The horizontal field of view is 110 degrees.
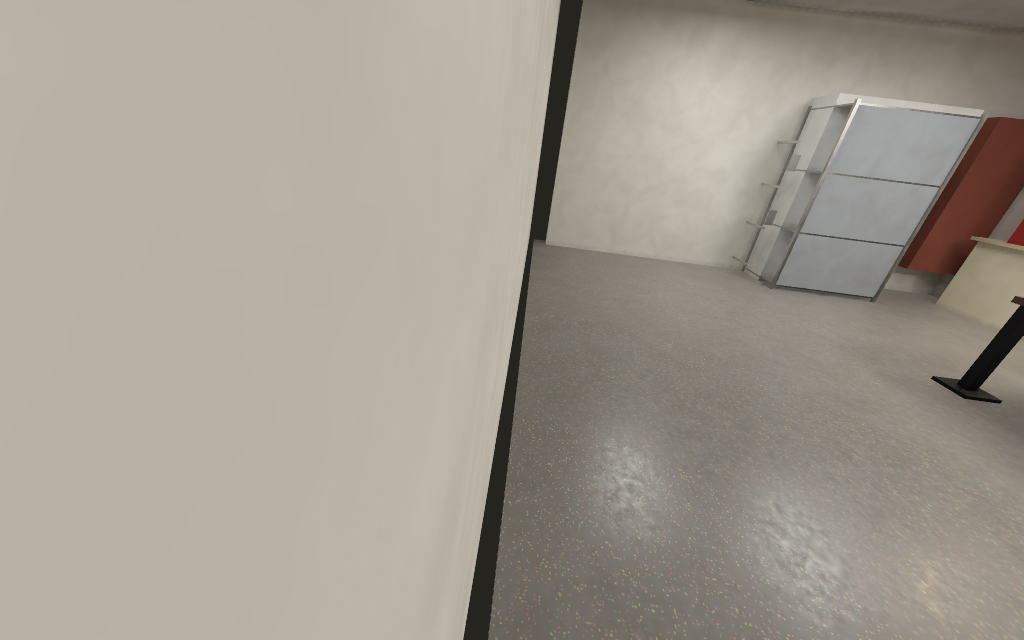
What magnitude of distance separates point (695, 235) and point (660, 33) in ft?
9.011

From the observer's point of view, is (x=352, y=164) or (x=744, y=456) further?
(x=744, y=456)

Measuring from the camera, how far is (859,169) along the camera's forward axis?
4.349 meters

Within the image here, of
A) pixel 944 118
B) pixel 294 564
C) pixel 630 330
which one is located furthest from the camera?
pixel 944 118

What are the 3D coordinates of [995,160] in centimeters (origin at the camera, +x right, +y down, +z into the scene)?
(634.0, -209.1, 471.6)

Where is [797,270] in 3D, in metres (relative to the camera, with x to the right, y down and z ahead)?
(3.911, -0.678, 4.927)

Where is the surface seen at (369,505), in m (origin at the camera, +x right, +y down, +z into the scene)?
(-0.050, 0.065, 0.127)

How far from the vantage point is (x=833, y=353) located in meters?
3.380

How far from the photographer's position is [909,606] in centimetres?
139.5

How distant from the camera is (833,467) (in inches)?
79.89

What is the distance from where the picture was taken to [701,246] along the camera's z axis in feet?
18.760

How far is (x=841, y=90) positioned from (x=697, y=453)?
5671mm

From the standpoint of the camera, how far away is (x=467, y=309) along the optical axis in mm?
293

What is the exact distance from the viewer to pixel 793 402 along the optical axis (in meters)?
2.570

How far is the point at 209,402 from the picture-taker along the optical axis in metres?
0.053

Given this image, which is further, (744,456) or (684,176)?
(684,176)

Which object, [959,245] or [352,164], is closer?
[352,164]

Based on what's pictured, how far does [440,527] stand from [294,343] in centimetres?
29.4

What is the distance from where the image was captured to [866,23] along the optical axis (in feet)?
14.460

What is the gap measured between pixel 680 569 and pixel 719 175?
17.949ft

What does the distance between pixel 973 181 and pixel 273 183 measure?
26.503ft

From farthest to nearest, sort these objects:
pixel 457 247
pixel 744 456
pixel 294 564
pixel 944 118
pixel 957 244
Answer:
pixel 957 244 > pixel 944 118 > pixel 744 456 > pixel 457 247 > pixel 294 564

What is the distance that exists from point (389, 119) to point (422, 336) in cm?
9.2
